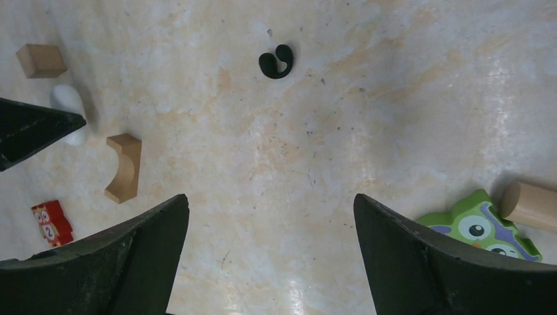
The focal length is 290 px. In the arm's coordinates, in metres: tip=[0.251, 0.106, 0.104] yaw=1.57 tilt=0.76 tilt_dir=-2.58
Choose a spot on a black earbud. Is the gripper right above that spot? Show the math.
Black earbud: at (285, 55)
Spot straight below the gripper: (323, 160)
Error right in the picture ≈ -0.029 m
Error up in the picture ≈ 0.080 m
Picture right, in the arm's axes = (cos(yaw), sin(yaw)) = (cos(1.57), sin(1.57)) = (0.001, 1.000)
Picture up, in the arm's axes = (-sin(yaw), cos(yaw)) = (-1.000, 0.001)
Move = error right × picture right + error up × picture up = -0.029 × (0.001, 1.000) + 0.080 × (-1.000, 0.001) = (-0.080, -0.029) m
New position = tip + move = (0.251, 0.106) + (-0.080, -0.029) = (0.171, 0.077) m
Distance to move = √((-0.080)² + (-0.029)²) = 0.085 m
Lined up (within 0.02 m)? 0.085 ≥ 0.02, so no
